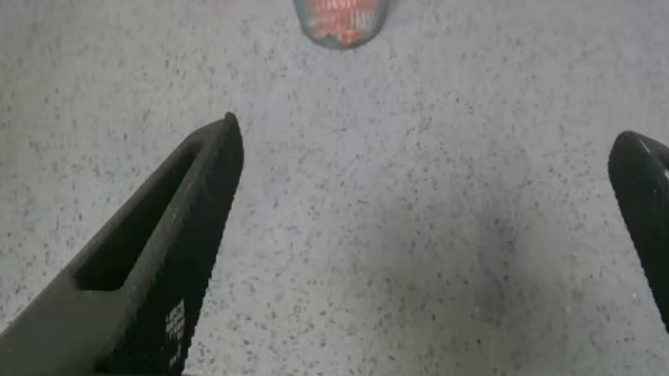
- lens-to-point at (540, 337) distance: 31cm
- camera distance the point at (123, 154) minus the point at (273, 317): 6cm
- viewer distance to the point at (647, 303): 31cm
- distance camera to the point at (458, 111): 38cm
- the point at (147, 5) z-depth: 44cm
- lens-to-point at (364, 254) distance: 34cm
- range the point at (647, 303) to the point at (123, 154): 38cm
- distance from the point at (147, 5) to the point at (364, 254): 29cm
